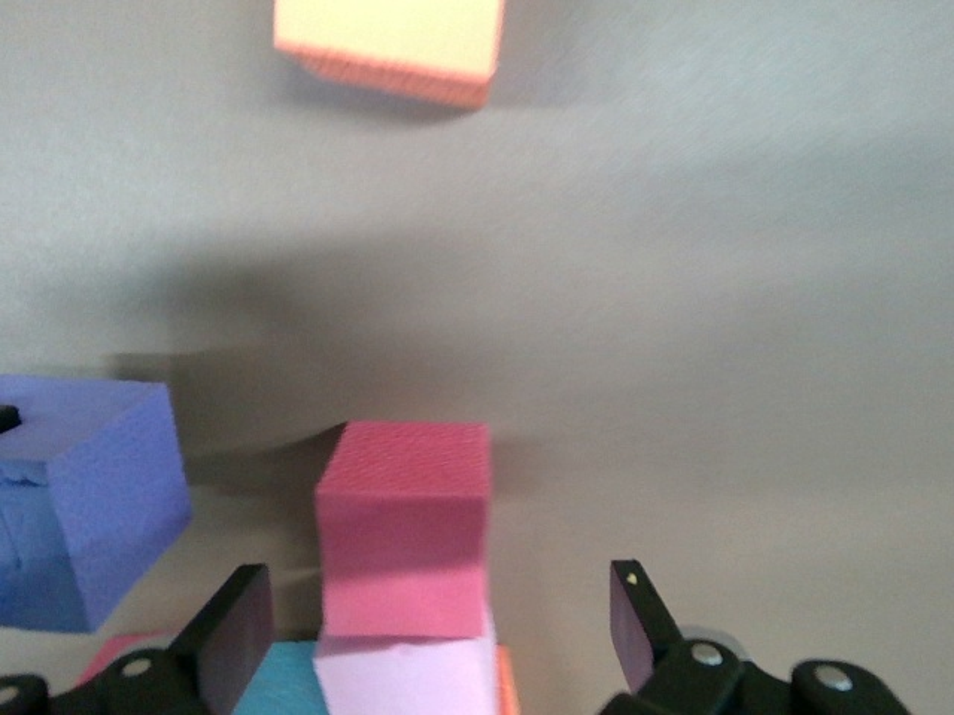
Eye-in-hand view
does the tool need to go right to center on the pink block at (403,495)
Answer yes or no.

no

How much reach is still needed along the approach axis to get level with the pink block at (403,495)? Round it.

around 1 inch

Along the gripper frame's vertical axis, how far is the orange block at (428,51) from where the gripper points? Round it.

up 6 inches

